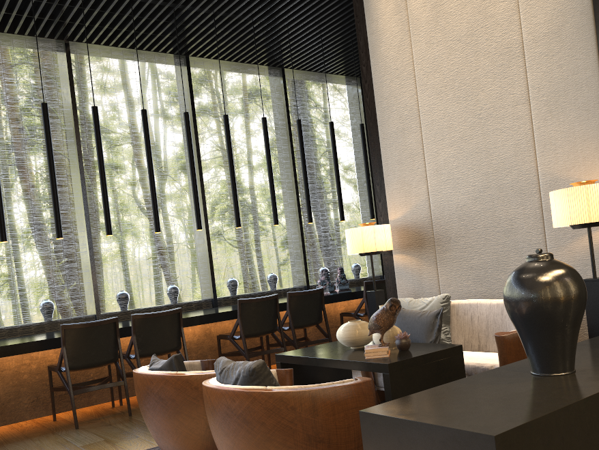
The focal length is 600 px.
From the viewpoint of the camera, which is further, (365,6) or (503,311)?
(365,6)

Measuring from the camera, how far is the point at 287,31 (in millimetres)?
7599

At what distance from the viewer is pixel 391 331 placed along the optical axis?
339 centimetres

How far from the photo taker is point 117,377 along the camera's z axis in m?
5.41

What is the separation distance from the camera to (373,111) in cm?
524

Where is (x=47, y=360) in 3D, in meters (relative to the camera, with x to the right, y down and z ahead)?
(-2.26, 1.21, 5.39)

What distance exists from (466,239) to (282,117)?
4.96 meters

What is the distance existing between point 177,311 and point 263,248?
3127 mm

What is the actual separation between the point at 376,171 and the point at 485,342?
184cm

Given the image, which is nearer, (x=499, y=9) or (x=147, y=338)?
(x=499, y=9)

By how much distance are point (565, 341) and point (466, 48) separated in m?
2.77

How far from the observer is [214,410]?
2459 millimetres

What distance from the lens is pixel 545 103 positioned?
155 inches

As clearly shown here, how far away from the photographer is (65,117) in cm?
705

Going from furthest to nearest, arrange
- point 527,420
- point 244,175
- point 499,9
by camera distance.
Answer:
point 244,175, point 499,9, point 527,420

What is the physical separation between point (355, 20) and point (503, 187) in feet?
6.87

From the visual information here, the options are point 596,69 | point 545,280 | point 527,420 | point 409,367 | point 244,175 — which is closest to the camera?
point 527,420

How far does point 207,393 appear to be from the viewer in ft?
8.26

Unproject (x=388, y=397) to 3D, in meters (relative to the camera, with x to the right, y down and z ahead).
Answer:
(0.45, 0.87, 2.99)

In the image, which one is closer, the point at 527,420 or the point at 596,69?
the point at 527,420

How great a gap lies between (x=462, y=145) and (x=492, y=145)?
0.26 m

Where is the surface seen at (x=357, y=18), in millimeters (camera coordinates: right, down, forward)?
(503, -1770, 5320)

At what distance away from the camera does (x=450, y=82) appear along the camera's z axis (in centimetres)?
456
